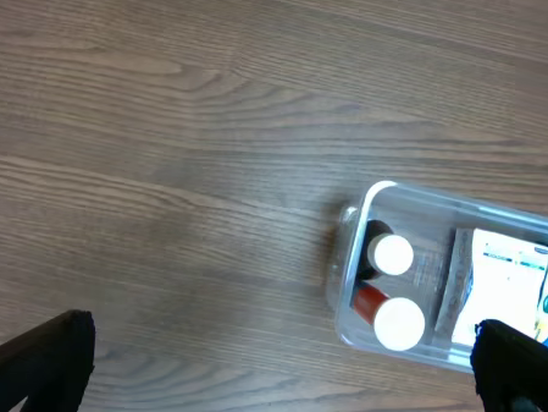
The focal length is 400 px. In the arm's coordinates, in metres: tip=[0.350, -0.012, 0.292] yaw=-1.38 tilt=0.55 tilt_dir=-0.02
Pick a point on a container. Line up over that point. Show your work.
Container: pixel (422, 212)
Spot straight below the gripper: (242, 251)
Error right in the image ≈ 0.186 m
Error up in the image ≈ 0.041 m
Image right, in the arm's axes = (cos(yaw), sin(yaw)) = (cos(-1.38), sin(-1.38)) = (0.190, -0.982)
Image up, in the arm's axes = (-sin(yaw), cos(yaw)) = (0.982, 0.190)
Move = error right × image right + error up × image up = 0.186 × (0.190, -0.982) + 0.041 × (0.982, 0.190) = (0.076, -0.175) m
New position = tip + move = (0.350, -0.012) + (0.076, -0.175) = (0.426, -0.187) m
Distance to move = √(0.076² + (-0.175)²) = 0.191 m
Already lined up (within 0.02 m)? 0.191 ≥ 0.02, so no
